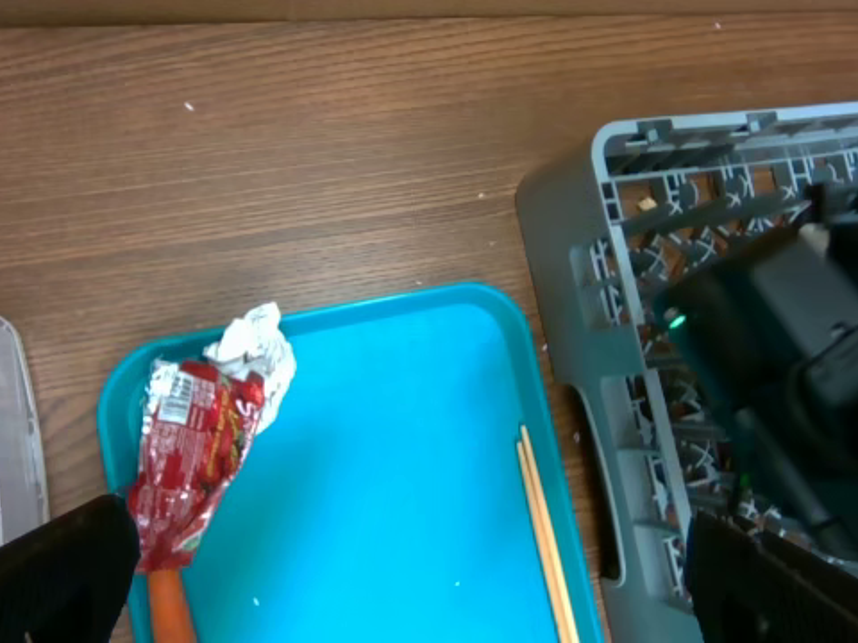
[INFO] left/right shift for the teal tray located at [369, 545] (centimetres): 3 to the left
[INFO] left/right shift for the red snack wrapper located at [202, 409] (centimetres): 13 to the left
[INFO] the red snack wrapper approach-axis distance ahead of gripper (centimetres): 23
